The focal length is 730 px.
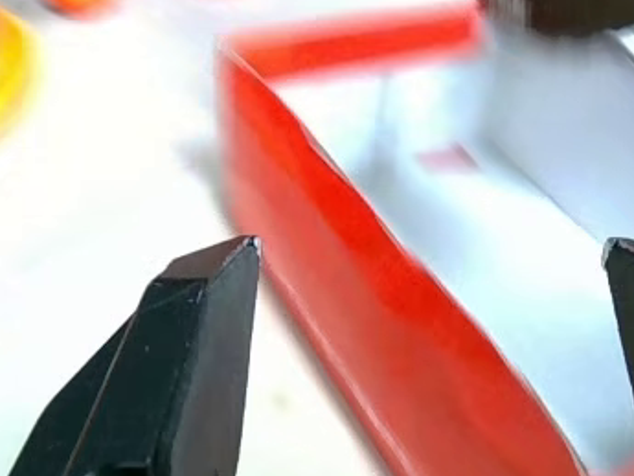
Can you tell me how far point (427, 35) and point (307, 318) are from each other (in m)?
0.117

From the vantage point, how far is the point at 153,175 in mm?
303

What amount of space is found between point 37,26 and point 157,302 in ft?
1.216

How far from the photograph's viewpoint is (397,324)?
0.585ft

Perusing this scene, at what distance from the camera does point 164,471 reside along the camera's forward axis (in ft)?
0.203

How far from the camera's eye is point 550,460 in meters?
0.135

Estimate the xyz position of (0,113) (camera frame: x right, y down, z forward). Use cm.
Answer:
(-13.9, -5.5, 33.0)

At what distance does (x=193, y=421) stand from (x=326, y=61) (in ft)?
0.666

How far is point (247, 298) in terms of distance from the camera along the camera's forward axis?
0.320 ft

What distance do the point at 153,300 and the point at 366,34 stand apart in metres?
0.198

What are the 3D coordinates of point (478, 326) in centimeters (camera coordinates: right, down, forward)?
(3.3, 1.8, 14.7)

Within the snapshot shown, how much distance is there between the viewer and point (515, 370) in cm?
13.9

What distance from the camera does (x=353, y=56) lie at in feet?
0.855

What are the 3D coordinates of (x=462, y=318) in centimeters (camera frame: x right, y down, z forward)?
(3.0, 1.7, 15.1)

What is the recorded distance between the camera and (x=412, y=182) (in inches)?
11.21

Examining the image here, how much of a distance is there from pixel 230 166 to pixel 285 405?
0.293ft

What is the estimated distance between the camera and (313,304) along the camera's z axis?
0.738ft
